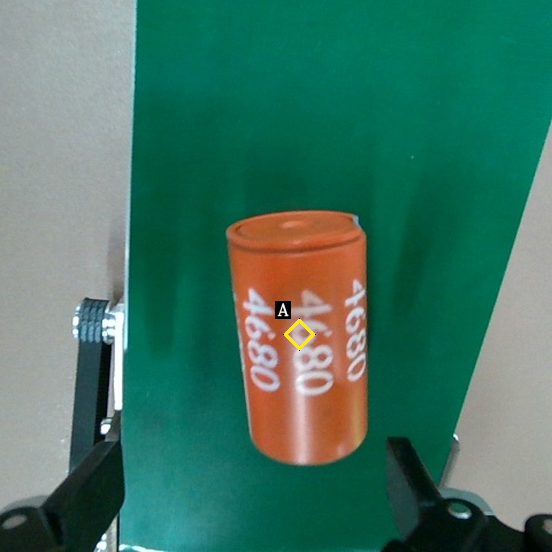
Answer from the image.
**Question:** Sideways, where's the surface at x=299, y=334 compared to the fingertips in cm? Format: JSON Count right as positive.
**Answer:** {"right_cm": 1.5}

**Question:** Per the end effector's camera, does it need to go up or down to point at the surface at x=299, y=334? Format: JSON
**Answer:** {"estimate": "up"}

